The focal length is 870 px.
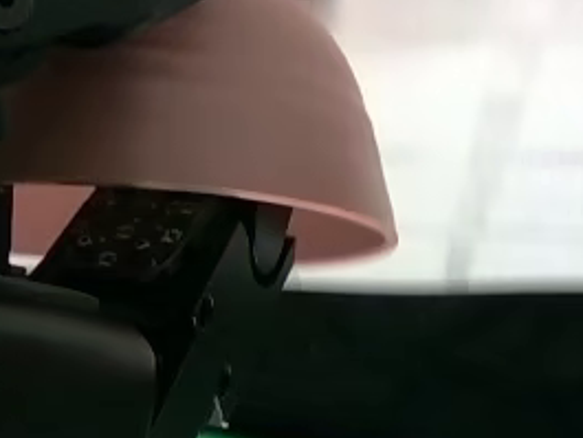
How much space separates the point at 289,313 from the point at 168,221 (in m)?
0.740

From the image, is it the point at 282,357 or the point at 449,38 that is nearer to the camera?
the point at 449,38

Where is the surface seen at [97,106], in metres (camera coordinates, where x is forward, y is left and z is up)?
(0.111, 0.025, 0.015)

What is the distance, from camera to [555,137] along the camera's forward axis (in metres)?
0.293

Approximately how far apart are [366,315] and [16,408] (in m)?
0.774

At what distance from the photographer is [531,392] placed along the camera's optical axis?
80.3 centimetres

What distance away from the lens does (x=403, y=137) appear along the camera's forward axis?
0.986 feet

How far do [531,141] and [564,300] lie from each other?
1.805 ft

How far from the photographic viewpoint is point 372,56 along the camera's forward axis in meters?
0.242

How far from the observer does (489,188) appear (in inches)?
13.75

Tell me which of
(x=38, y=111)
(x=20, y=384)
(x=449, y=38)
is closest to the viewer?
(x=20, y=384)

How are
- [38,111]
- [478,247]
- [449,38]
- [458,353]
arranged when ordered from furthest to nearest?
[458,353], [478,247], [449,38], [38,111]

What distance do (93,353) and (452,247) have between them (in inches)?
14.59

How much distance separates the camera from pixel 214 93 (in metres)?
0.118

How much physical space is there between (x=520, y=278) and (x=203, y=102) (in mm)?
413

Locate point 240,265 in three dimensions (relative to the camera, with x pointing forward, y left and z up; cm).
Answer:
(12.2, 0.7, -0.6)

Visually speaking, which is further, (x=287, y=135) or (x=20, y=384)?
(x=287, y=135)

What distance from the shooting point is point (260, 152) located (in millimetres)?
120

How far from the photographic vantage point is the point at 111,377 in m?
0.087

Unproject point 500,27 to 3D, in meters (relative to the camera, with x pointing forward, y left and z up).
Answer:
(0.223, -0.052, 0.048)

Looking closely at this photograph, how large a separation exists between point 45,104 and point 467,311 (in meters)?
0.751

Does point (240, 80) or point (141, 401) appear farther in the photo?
point (240, 80)

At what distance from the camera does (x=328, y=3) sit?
0.213 meters
